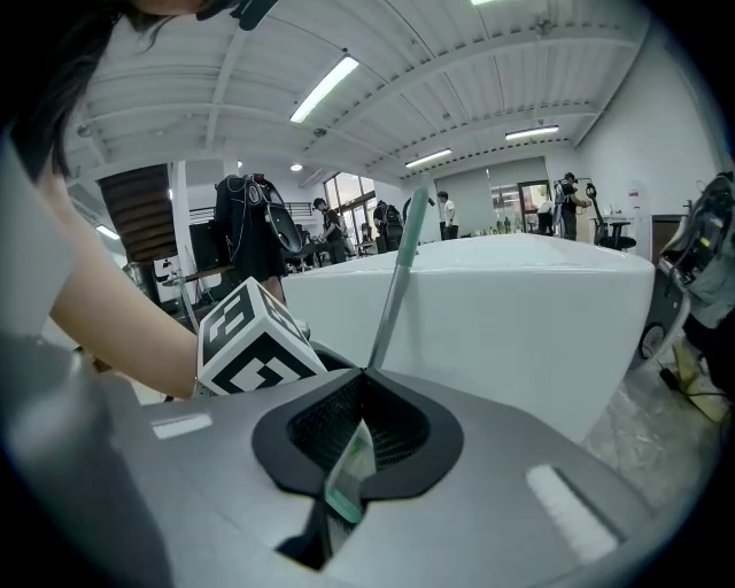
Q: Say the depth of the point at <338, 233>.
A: Roughly 3.07 metres from the viewpoint.
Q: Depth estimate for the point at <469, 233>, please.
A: Approximately 4.67 metres.
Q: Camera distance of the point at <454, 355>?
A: Roughly 0.20 metres from the viewpoint.
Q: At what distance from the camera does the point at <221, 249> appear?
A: Estimated at 1.38 metres.
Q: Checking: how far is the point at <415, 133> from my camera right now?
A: It's roughly 2.79 metres from the lens.
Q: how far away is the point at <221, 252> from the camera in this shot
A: 1.38 metres, roughly.
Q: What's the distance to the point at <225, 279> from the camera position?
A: 2.35 metres from the camera.
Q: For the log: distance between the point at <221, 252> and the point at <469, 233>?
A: Around 5.74 metres.
